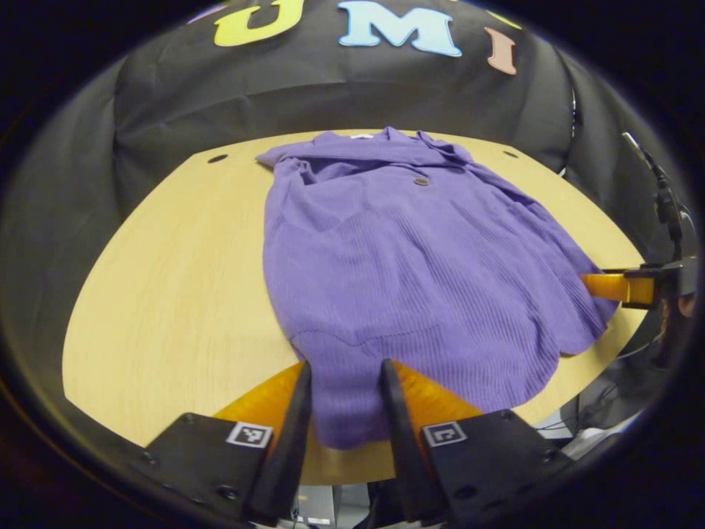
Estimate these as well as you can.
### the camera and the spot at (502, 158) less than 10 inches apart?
No.

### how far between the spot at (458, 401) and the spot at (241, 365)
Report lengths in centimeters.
Close to 14.2 centimeters.

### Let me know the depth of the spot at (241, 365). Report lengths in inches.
Close to 5.6 inches.

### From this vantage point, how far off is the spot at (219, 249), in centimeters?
The depth is 23.3 centimeters.

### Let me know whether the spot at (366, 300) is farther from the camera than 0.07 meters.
Yes.

